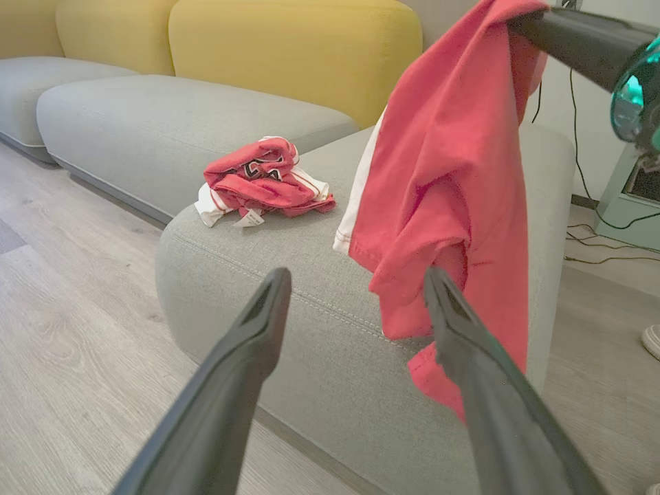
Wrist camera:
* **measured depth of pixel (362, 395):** 364 millimeters.
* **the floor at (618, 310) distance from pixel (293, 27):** 1343 millimeters.
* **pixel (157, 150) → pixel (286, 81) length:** 592 millimeters.
